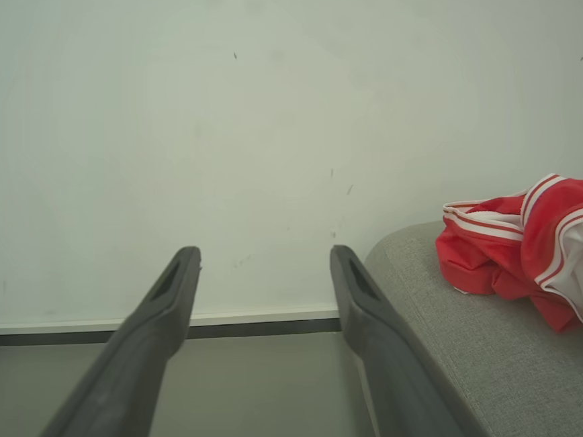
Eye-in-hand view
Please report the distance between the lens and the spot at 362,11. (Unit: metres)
It's 0.512 m away.
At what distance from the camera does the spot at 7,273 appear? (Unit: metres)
The depth is 0.678 m.
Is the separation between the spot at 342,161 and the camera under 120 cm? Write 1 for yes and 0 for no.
1
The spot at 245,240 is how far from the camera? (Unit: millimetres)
That's 654 mm.
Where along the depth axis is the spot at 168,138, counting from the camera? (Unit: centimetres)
The camera is 57.9 cm from the spot at 168,138.
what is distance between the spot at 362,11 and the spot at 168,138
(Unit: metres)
Approximately 0.372 m.
